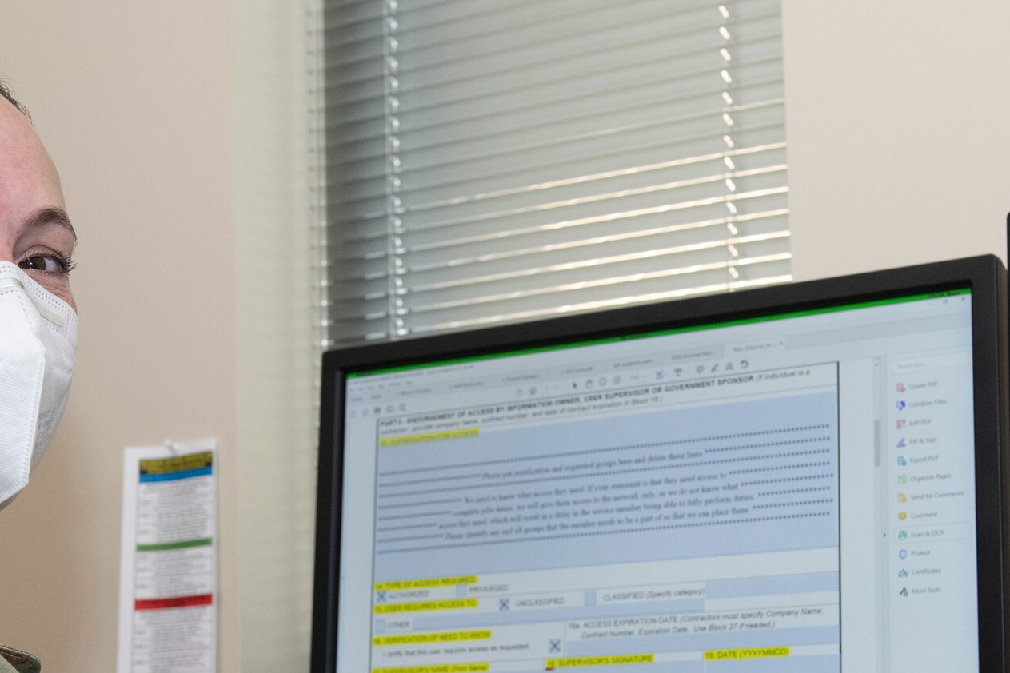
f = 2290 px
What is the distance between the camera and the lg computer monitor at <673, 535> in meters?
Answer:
1.48 m
